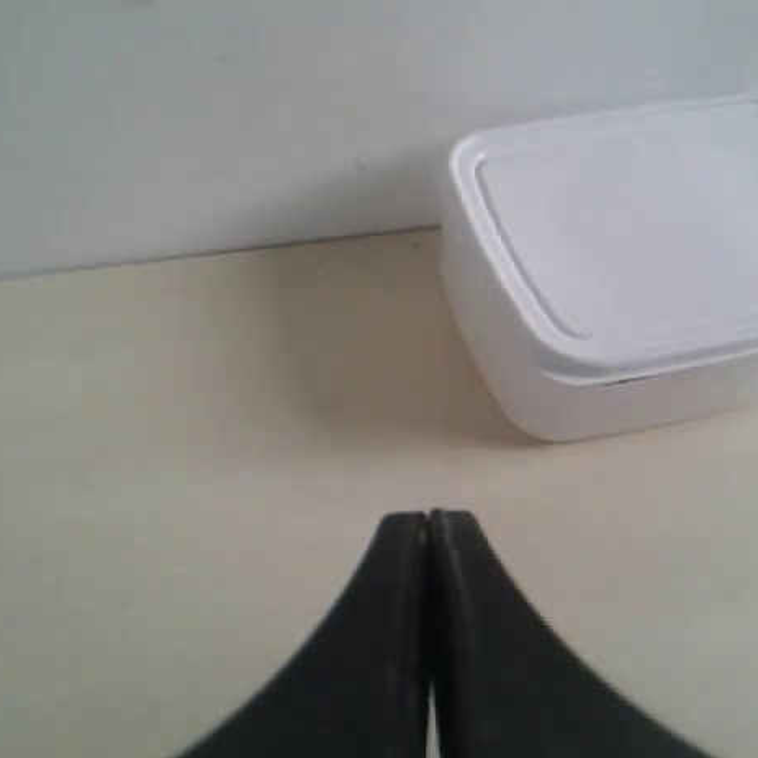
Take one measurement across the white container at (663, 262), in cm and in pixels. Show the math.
Actual span: about 14.0 cm
Opposite edges: (661, 106), (715, 409)
Span in pixels = sqrt((715 - 661)^2 + (409 - 106)^2) = 308 px
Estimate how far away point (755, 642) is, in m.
0.29
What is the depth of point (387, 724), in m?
0.07
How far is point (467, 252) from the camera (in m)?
0.32
